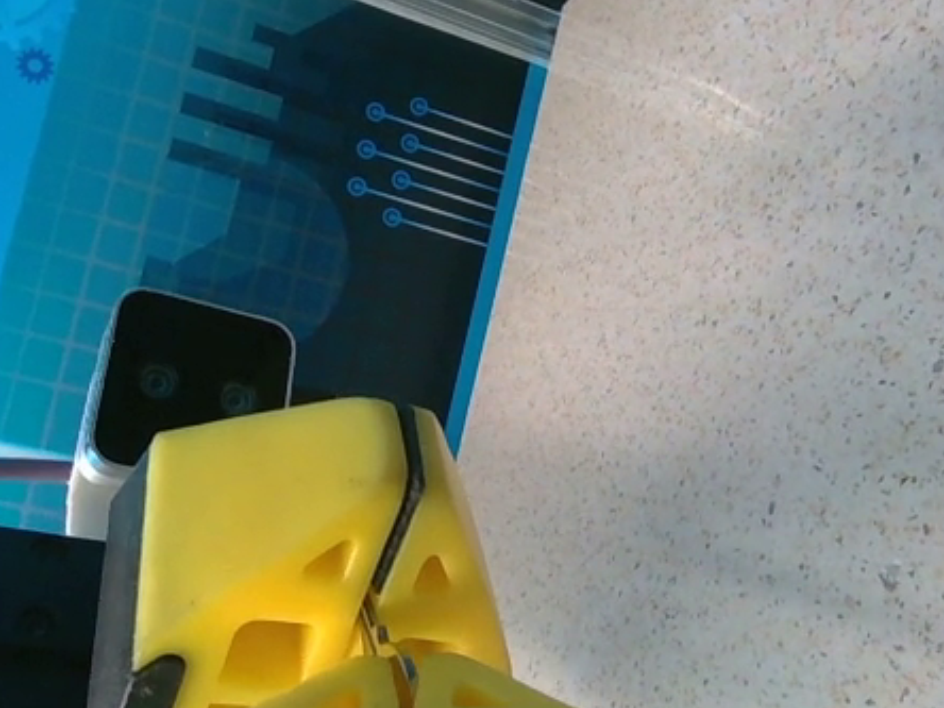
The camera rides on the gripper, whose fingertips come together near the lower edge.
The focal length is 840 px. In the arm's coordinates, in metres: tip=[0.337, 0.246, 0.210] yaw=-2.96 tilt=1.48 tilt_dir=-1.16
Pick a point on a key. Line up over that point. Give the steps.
Key: at (377, 628)
Going straight down, the gripper lands: right of the picture
Gap right in the picture ≈ -0.002 m
Gap up in the picture ≈ 0.010 m
Picture right, in the arm's axes = (cos(yaw), sin(yaw)) = (cos(-2.96), sin(-2.96)) = (-0.984, -0.181)
Picture up, in the arm's axes = (-sin(yaw), cos(yaw)) = (0.181, -0.984)
Move = gap right × picture right + gap up × picture up = -0.002 × (-0.984, -0.181) + 0.010 × (0.181, -0.984) = (0.004, -0.009) m
Target = tip + move = (0.337, 0.246) + (0.004, -0.009) = (0.341, 0.237) m
Distance to move = √(0.004² + (-0.009)²) = 0.010 m
Already lined up (within 0.02 m)? 0.010 < 0.02, so yes
